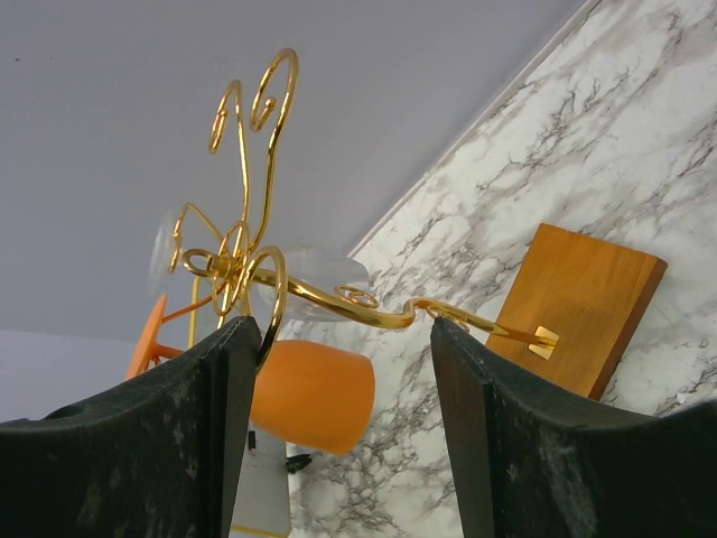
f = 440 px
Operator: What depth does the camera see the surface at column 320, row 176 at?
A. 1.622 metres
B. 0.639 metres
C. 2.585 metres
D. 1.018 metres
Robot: B. 0.639 metres
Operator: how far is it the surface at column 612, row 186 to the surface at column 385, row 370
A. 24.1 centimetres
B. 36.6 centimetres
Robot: B. 36.6 centimetres
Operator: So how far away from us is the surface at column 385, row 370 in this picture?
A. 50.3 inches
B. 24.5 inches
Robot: B. 24.5 inches
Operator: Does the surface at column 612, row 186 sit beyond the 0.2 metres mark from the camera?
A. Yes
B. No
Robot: A. Yes
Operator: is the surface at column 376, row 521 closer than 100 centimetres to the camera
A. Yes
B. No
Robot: A. Yes
